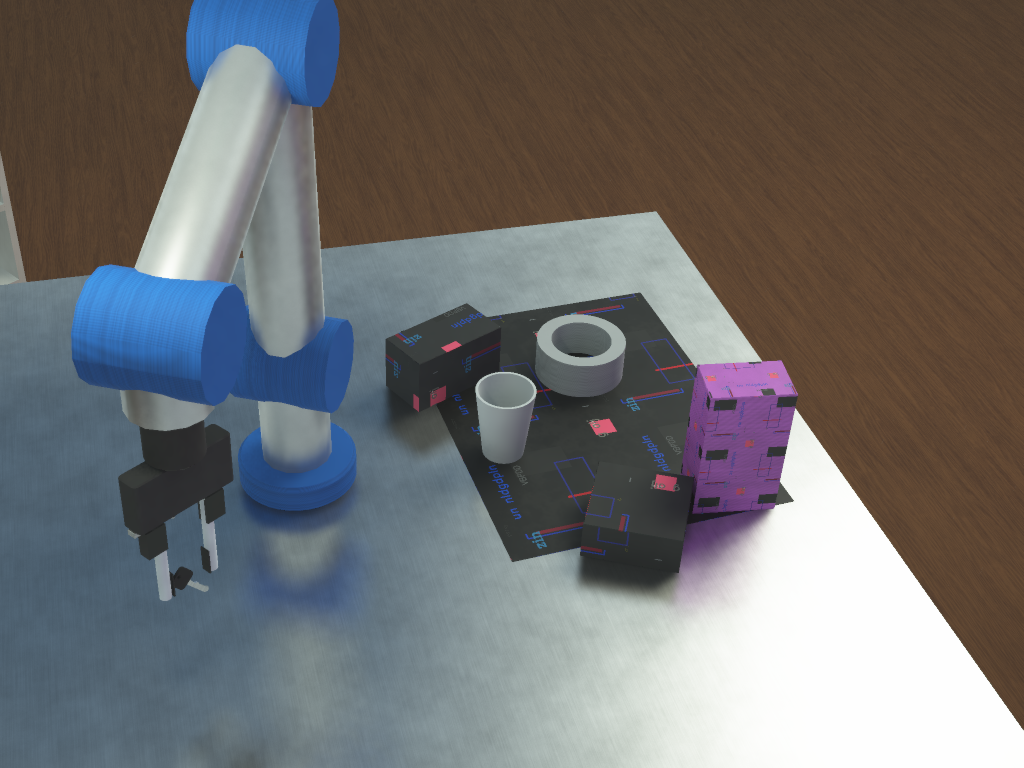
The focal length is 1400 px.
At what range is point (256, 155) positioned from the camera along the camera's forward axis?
3.972 ft

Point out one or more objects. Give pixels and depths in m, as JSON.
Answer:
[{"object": "box", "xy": [738, 435], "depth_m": 1.523}, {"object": "key", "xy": [184, 579], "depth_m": 1.306}]

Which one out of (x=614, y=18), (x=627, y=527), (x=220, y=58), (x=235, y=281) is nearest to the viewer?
(x=220, y=58)

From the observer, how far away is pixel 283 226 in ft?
4.475

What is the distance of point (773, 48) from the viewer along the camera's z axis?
4.355 meters

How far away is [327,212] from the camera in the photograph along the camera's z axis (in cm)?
345.8

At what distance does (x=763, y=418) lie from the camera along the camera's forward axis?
1512 millimetres

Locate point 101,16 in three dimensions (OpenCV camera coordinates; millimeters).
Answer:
(-1267, -1135, 4337)

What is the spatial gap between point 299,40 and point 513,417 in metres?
0.530

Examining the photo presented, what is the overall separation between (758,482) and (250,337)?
580 millimetres

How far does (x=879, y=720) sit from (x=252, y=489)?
27.82 inches

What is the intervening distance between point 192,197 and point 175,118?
9.134ft

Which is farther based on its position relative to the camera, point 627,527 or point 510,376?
point 510,376

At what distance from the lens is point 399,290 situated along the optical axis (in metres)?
1.923

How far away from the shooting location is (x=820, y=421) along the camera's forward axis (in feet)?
9.440

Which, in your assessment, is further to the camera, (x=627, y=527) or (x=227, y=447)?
(x=627, y=527)

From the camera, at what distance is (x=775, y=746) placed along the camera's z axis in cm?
133.2

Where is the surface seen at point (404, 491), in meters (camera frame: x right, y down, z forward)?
(-0.122, 0.122, 1.597)
